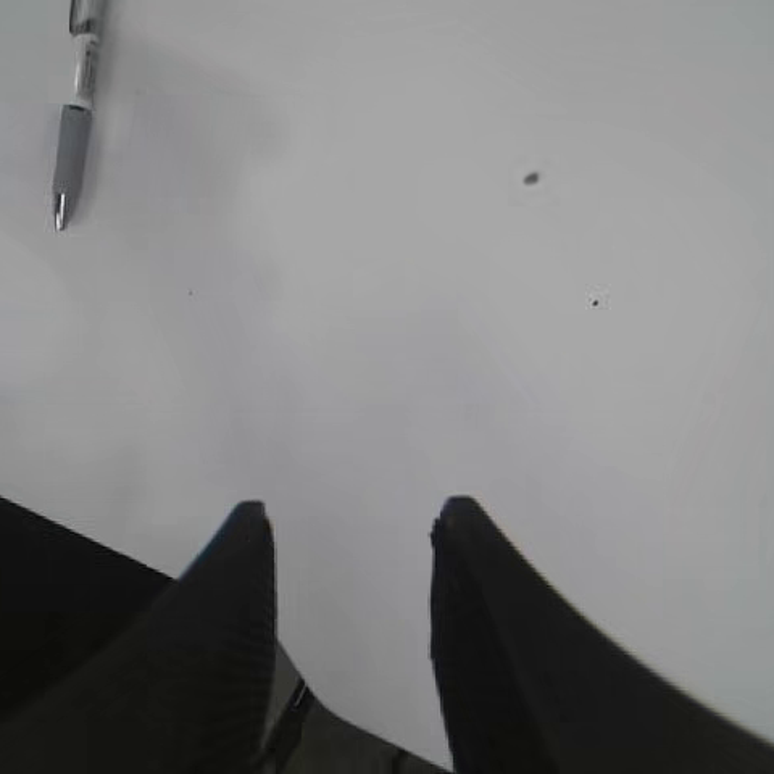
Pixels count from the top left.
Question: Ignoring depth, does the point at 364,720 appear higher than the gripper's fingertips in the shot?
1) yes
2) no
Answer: 2) no

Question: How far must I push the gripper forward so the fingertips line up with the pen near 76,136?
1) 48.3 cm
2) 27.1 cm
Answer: 2) 27.1 cm

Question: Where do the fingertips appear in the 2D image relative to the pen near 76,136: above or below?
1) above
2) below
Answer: 2) below

